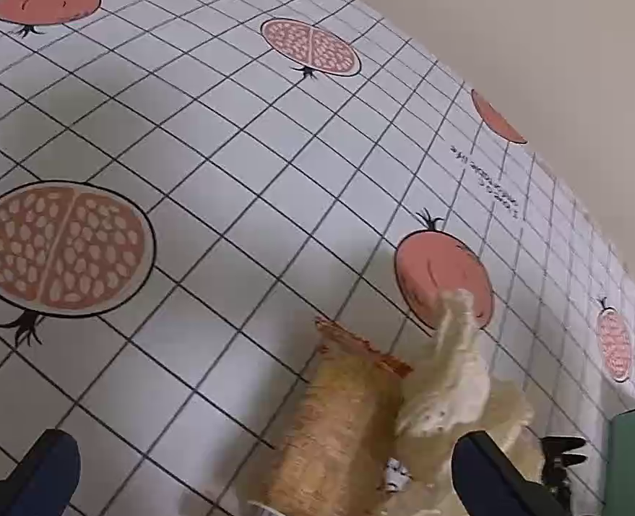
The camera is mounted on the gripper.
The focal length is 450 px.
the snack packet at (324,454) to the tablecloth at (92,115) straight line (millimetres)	176
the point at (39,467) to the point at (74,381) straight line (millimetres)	64
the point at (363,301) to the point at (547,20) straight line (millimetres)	312
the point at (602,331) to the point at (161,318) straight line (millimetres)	324
